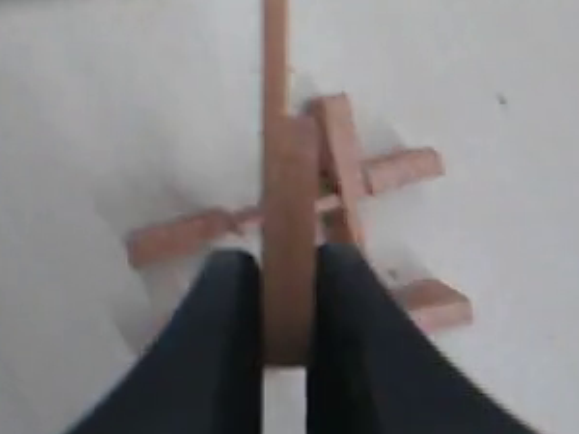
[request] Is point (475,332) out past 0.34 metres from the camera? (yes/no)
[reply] No
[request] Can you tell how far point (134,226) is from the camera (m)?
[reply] 0.230
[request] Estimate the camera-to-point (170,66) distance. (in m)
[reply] 0.228
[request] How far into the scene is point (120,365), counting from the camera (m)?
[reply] 0.232
